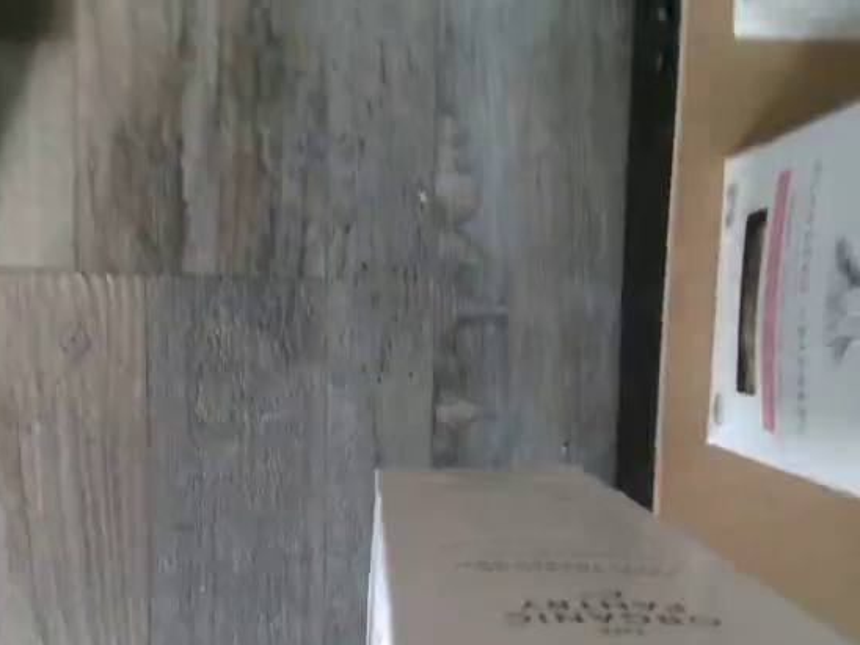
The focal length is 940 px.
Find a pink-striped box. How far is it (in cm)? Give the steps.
Pixel: (798, 309)
Edge pixels: (783, 135), (783, 470)
Size in pixels = 470 - 135 = 335 px
True size ≈ 12.1 cm
Distance = focal length × true size / size in pixels = 940 × 12.1 / 335 = 34.0 cm
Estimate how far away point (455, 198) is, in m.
0.468
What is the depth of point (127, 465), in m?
0.471
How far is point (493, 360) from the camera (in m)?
0.476
